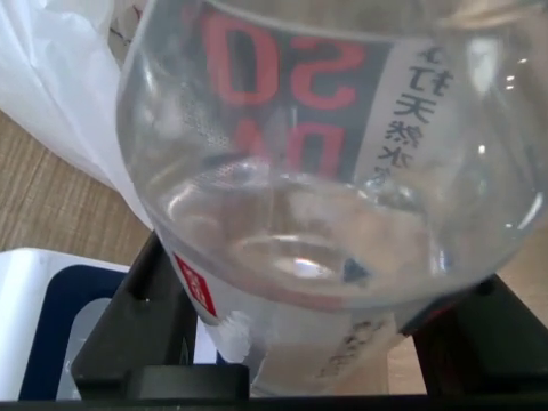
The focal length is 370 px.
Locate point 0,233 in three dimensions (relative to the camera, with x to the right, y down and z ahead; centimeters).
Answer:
(-15.9, 1.6, 20.8)

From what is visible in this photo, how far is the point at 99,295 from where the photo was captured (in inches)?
8.11

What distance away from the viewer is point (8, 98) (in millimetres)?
202

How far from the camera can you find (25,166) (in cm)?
22.3

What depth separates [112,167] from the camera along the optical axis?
205 millimetres

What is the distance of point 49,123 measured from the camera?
201 mm

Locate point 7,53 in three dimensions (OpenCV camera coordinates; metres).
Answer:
(-0.137, -0.079, 0.184)

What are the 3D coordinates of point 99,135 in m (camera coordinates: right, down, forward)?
(-0.095, -0.038, 0.198)

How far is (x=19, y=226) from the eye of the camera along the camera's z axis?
0.216 meters

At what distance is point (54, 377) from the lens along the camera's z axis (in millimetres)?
181

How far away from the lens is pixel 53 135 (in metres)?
0.206

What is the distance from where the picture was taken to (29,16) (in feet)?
0.567
